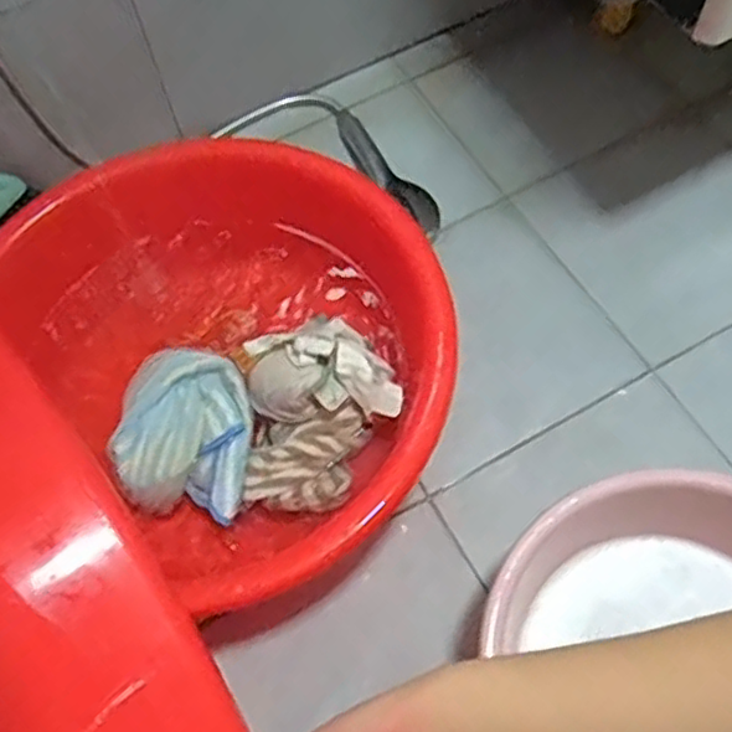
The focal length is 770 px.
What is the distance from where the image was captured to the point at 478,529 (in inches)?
32.56

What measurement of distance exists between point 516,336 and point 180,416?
41.6 cm

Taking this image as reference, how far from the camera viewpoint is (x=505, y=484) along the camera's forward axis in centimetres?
84.3

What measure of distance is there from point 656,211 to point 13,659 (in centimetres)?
87.2

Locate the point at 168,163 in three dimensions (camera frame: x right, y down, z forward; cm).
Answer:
(-22.0, -22.5, 86.0)

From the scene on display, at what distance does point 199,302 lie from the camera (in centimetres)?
93.0

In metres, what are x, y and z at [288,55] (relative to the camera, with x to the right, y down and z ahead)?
(-0.105, -0.422, 1.051)

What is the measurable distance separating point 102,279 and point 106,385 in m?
0.123

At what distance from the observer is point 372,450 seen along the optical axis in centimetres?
84.4

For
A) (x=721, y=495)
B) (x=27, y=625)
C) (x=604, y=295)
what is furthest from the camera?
(x=604, y=295)

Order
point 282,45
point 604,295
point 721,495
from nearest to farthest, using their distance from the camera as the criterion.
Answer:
1. point 721,495
2. point 604,295
3. point 282,45

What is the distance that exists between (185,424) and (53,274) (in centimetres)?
23.2

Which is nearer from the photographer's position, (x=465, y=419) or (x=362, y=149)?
(x=465, y=419)

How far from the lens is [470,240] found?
0.995 metres

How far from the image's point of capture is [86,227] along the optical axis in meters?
0.859

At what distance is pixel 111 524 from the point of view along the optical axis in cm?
63.5

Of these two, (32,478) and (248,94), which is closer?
(32,478)

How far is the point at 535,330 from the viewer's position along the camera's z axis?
952 millimetres

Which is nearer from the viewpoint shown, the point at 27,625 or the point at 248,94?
the point at 27,625

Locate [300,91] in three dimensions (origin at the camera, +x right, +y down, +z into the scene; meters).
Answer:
(-0.091, -0.385, 1.086)

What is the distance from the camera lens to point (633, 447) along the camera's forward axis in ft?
2.811

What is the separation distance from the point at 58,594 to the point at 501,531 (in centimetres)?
44.5

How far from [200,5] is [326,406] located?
0.558 metres
